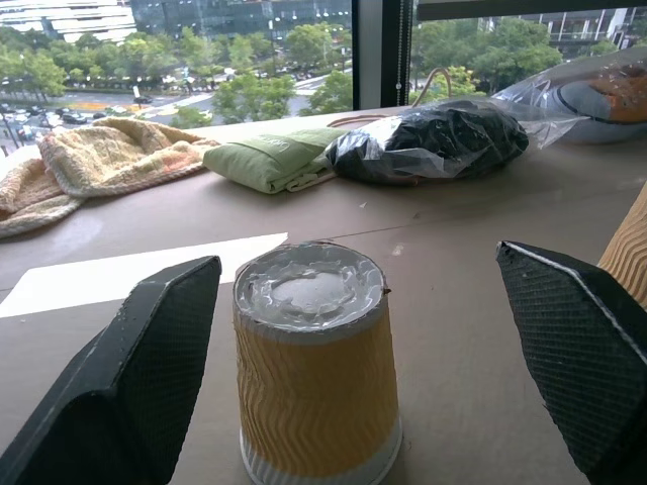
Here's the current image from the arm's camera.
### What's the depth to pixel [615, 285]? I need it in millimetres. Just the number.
68

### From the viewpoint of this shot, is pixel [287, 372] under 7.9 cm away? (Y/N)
N

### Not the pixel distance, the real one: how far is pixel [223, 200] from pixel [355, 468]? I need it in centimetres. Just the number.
33.4

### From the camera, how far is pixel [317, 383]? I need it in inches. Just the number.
5.1

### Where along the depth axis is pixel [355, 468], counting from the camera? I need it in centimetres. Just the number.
14.7

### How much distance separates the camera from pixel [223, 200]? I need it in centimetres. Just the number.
42.8

